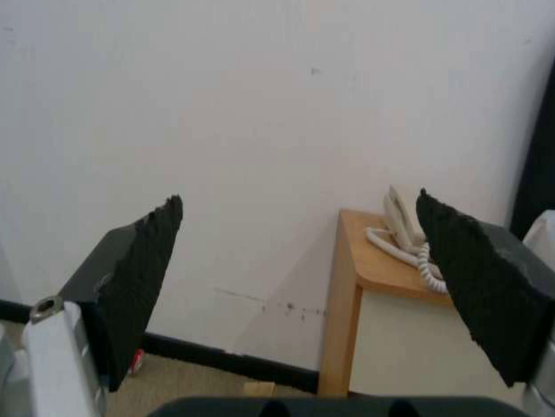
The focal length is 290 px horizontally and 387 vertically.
Prompt: Can you tell how far pixel (76,168) is from the camera? In centimetres, please.
Response: 87.7 cm

Prompt: Which of pixel (190,61) and pixel (373,300) is at the greater distance from the camera?
Response: pixel (190,61)

Prompt: Please verify whether the lens is less than 85 cm from pixel (443,303).
Response: yes

Prompt: Compute the depth of pixel (271,232) in camera coordinates. In centimetres, please.
Response: 85.0 cm

